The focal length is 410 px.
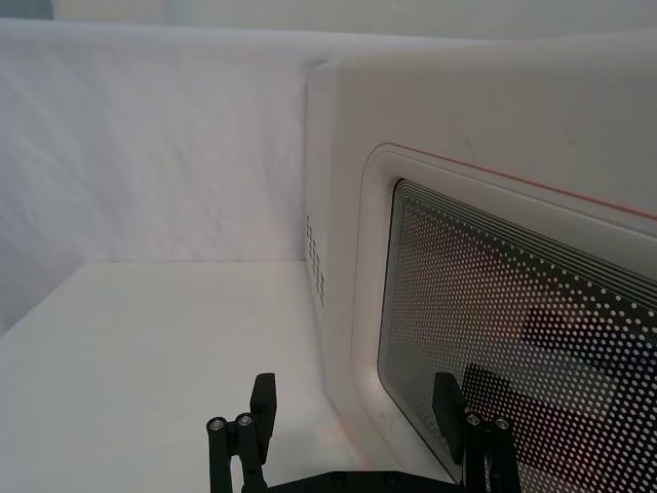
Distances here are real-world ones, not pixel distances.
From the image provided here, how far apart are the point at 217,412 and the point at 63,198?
380 mm

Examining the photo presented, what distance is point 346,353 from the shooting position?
267 millimetres

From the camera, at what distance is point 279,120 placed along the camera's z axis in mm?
503

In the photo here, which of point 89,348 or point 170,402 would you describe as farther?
point 89,348

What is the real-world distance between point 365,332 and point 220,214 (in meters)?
0.349

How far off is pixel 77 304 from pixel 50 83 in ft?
0.832

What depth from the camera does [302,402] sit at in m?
0.310

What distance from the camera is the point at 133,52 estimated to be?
456mm

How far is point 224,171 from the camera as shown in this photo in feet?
1.709

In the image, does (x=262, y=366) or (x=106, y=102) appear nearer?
(x=262, y=366)

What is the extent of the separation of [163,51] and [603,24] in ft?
2.081

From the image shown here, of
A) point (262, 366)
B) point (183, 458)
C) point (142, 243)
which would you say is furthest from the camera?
point (142, 243)

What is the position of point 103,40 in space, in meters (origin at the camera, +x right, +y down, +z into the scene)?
(-0.255, -0.230, 0.449)

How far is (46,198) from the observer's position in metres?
0.509

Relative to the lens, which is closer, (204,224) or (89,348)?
(89,348)

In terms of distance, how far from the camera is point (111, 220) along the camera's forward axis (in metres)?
0.530

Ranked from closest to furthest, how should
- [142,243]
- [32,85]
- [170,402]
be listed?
[170,402]
[32,85]
[142,243]

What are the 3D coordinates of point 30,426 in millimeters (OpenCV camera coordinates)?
(-210, 125, 281)

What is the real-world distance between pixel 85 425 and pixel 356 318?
0.208m

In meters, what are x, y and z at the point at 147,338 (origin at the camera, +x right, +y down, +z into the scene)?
(-0.176, 0.087, 0.386)

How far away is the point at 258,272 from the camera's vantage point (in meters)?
0.538

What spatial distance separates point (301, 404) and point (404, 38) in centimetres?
43.4

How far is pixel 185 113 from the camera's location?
48.7 cm
